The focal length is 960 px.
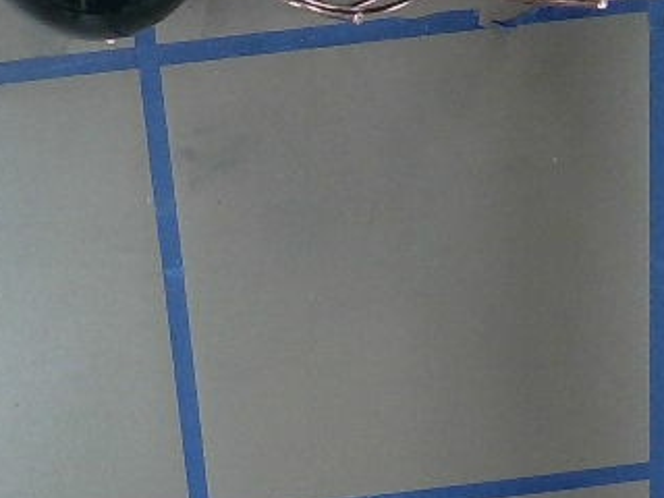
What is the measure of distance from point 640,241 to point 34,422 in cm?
31.1

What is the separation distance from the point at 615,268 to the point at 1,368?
30.5 cm

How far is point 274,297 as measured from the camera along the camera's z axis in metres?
0.468

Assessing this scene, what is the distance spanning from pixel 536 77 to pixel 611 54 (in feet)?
0.119

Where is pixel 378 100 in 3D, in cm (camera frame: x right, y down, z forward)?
(2.2, -6.9, 45.1)

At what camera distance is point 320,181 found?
457 millimetres

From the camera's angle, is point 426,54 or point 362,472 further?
point 362,472

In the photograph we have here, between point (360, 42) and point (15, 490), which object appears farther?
point (15, 490)

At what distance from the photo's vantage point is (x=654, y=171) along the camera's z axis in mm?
479

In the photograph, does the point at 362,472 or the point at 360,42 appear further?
the point at 362,472

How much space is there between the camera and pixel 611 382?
0.504 metres

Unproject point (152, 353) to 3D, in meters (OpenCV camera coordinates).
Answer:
(-0.088, 0.052, 0.467)

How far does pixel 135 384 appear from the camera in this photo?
470 millimetres

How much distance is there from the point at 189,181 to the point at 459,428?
18.7 centimetres

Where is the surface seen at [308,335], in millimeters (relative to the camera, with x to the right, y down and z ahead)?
(-12, 42, 476)

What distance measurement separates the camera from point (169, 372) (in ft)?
1.543

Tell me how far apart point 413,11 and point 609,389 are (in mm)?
216

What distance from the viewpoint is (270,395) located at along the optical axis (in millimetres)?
481

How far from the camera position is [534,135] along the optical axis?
0.466 meters

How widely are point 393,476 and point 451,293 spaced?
0.330ft

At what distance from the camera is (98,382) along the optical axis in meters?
0.466
